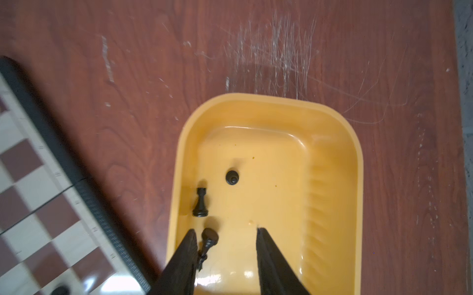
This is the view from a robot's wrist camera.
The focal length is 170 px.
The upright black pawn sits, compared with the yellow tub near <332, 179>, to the left in the photo.
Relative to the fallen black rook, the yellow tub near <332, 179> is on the right in the image.
